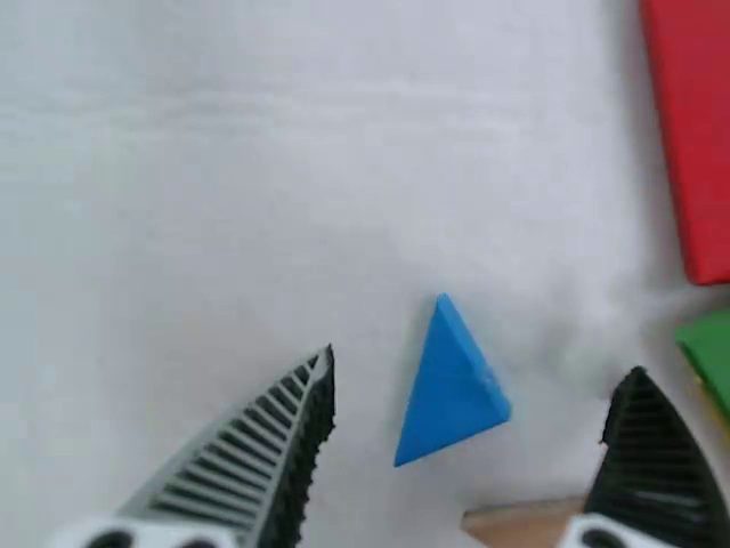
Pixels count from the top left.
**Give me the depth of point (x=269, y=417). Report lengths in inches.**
3.9 inches

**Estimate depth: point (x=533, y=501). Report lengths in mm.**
131 millimeters

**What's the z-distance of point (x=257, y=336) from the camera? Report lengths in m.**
0.150 meters

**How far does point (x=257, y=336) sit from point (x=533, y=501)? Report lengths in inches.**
3.4 inches

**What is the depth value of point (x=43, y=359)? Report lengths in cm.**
18.0 centimeters

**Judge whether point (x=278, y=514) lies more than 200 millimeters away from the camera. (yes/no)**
no

